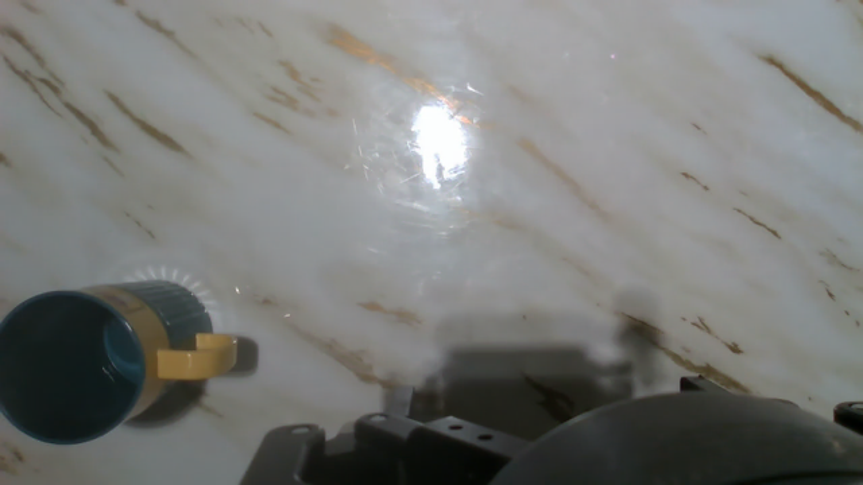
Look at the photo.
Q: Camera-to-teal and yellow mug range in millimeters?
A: 379 mm
